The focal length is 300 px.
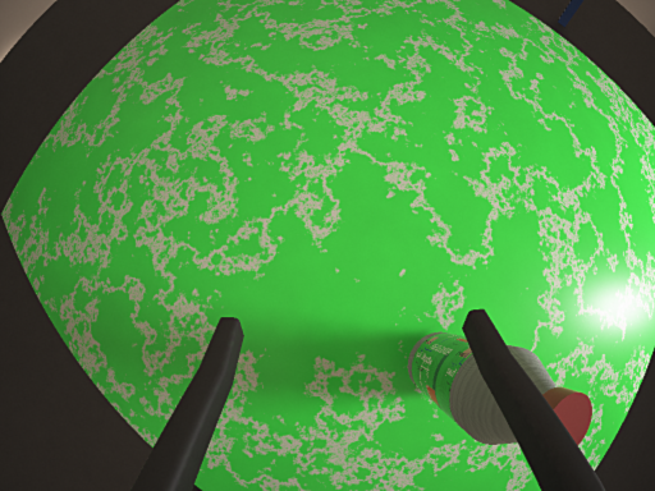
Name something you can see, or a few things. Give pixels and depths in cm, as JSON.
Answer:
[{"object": "bottle", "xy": [472, 397], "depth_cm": 13.0}]

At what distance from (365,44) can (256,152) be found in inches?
8.14

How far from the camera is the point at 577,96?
319 millimetres

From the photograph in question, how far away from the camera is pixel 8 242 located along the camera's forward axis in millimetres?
1056

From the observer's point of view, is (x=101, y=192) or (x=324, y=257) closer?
(x=324, y=257)

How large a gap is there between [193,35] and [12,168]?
2.006 metres

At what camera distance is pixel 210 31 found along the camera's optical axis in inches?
13.74

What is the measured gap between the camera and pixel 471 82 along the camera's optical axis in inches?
12.57

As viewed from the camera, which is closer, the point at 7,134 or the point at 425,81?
the point at 425,81

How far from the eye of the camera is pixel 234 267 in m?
0.279

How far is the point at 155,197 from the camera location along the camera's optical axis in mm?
296

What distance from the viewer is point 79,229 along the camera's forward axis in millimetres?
293

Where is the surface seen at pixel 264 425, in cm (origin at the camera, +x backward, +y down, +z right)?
(-24.9, 16.9, -6.0)

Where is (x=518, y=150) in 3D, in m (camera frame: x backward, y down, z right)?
(-0.299, -0.113, 0.226)

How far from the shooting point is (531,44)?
34.0 centimetres

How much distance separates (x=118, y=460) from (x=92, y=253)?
1.230 meters

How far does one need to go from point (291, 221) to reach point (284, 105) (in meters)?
0.138

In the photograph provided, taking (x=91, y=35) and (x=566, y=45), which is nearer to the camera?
(x=566, y=45)
